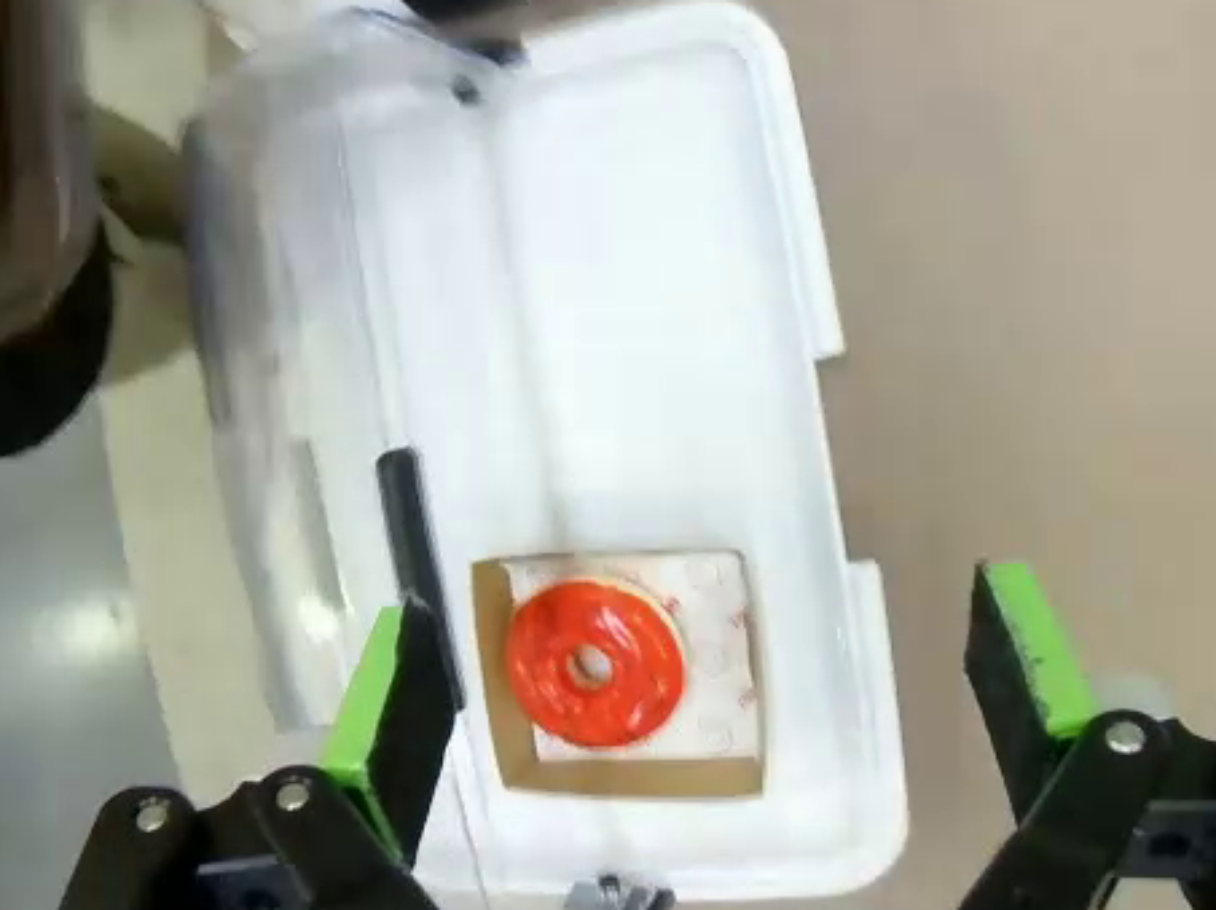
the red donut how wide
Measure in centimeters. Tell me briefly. The breadth of the red donut is about 9 cm.
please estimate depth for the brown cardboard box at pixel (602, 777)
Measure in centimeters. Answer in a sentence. The camera is separated from the brown cardboard box at pixel (602, 777) by 47 cm.
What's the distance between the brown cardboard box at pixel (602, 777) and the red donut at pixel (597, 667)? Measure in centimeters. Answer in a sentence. distance from the brown cardboard box at pixel (602, 777) to the red donut at pixel (597, 667) is roughly 6 cm
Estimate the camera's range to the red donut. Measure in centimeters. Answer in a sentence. The camera is separated from the red donut by 48 cm.
